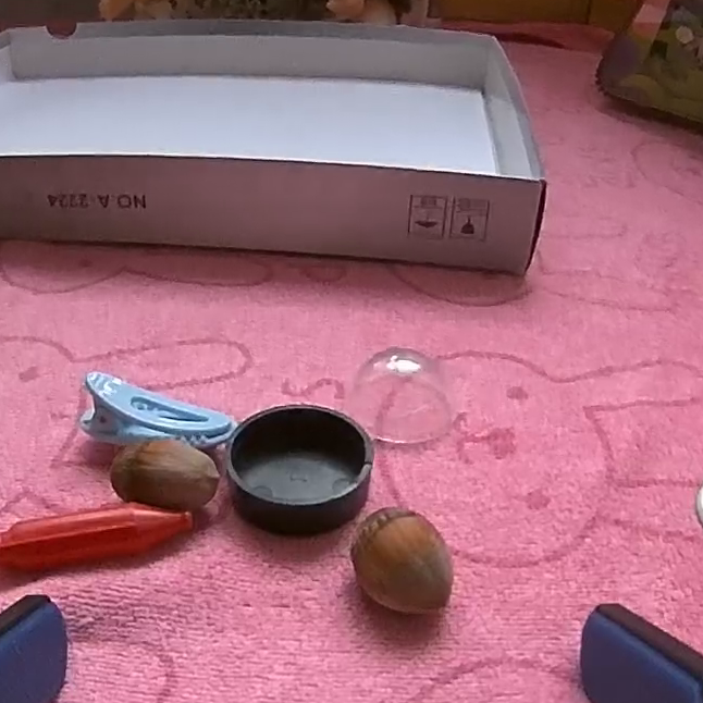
Question: A lid slides in horizontally and hides the blue clip only after hiding the black cap at pixel (301, 468). From which side of the image does it enter: right or left?
Answer: Right.

Question: Which side border of the image, left or right, has more space between it and the blue clip?
Answer: Right.

Question: If the image were displayed upside down on a monitor, which of the acorn or the blue clip would a viewer see further up the screen?
Answer: The acorn.

